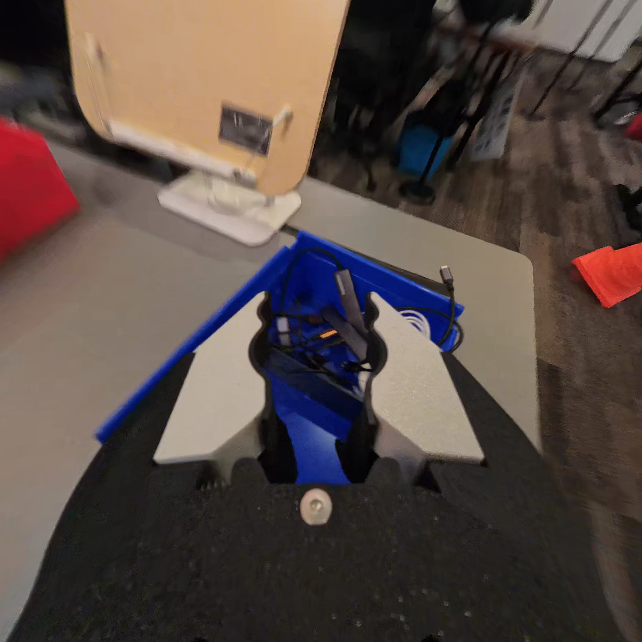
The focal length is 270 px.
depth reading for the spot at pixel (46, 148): 38.0 centimetres
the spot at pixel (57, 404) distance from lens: 29.4 centimetres
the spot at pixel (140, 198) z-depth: 48.8 centimetres
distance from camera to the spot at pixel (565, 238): 168.5 centimetres
